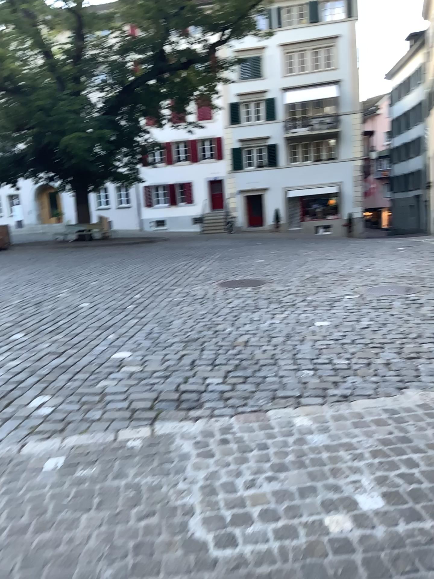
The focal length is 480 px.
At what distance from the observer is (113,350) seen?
446 cm

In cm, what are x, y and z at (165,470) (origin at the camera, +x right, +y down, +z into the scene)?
(-25, 93, 237)

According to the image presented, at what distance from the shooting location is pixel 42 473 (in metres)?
2.41

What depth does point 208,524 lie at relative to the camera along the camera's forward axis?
1.94m

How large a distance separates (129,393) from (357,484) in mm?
1786

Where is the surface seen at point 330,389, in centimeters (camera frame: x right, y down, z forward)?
(79, 73, 332)

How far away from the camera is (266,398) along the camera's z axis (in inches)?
127

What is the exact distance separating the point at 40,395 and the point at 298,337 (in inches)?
92.9

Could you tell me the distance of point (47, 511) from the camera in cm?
209

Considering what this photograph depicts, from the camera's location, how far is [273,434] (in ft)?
8.84

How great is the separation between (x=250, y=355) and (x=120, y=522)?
2.31m

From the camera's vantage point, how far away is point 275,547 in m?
1.80

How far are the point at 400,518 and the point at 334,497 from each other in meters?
0.27

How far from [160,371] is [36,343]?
5.20ft

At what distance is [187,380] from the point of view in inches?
144

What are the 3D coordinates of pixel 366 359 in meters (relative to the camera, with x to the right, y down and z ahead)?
(1.21, 0.62, 3.87)

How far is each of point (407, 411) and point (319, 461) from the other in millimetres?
825

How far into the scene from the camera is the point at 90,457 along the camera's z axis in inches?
100
